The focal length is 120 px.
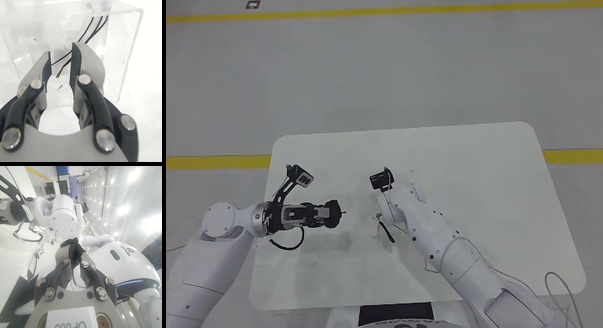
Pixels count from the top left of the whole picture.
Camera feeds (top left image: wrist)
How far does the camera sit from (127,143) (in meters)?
0.076

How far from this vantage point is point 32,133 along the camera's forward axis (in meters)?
0.067

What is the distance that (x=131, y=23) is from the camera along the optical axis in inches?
5.06

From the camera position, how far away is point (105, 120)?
0.074 m

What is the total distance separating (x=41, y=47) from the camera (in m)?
0.127

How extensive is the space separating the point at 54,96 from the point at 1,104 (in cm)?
8.2

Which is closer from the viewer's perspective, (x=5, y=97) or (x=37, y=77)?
(x=37, y=77)

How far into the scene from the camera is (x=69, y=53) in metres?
0.139

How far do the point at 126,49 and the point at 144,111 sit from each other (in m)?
0.144

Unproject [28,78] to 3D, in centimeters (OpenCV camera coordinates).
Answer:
(-3.9, -0.2, 8.7)

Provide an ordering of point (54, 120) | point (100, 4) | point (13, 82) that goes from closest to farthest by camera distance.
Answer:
point (100, 4)
point (13, 82)
point (54, 120)

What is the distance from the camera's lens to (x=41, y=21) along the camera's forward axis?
0.349 feet

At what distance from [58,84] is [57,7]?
10.1 cm

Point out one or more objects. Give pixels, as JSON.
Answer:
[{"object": "clear box", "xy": [130, 42]}]

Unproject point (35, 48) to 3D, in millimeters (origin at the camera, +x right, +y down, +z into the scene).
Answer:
(-51, -36, 126)

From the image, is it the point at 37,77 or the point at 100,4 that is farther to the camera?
the point at 100,4

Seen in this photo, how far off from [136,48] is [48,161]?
141mm

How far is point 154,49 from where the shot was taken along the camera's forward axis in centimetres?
15.9
